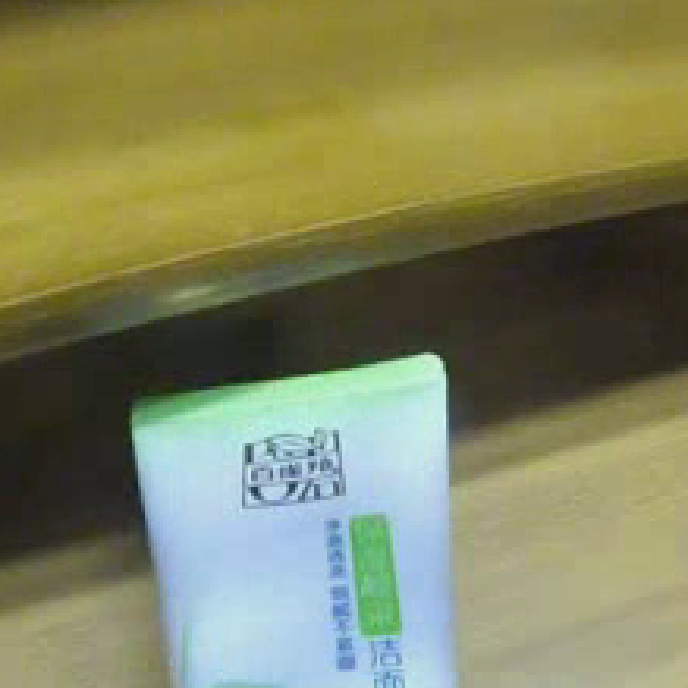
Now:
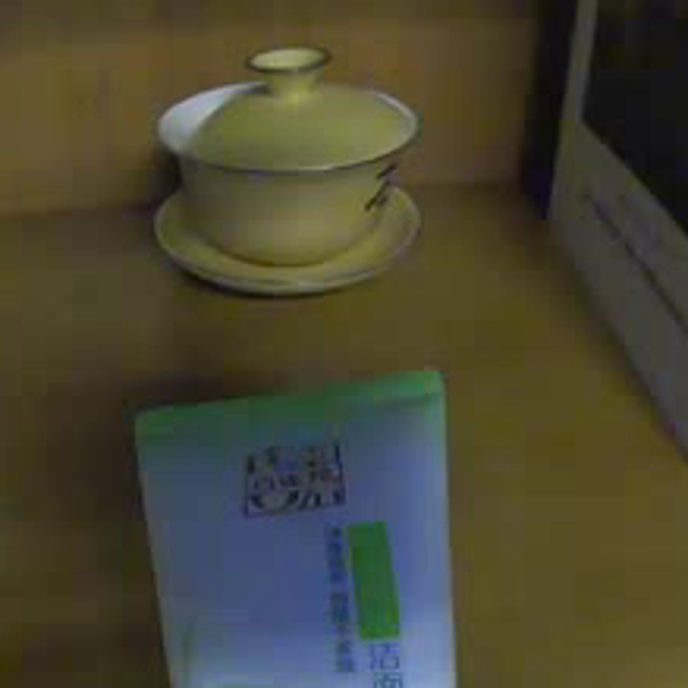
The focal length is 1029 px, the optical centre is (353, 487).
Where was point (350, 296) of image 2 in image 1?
out of view
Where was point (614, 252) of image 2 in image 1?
out of view
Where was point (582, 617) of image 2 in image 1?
out of view
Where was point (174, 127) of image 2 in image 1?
out of view
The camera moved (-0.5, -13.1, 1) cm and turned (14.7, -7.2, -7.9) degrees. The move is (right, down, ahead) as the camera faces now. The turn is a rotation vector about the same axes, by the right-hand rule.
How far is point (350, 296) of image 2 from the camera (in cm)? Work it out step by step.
Same point in image 1: out of view, so can't triangulate
Estimated depth ≈ 35.3 cm
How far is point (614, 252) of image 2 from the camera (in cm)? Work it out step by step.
Same point in image 1: out of view, so can't triangulate
Estimated depth ≈ 33.4 cm
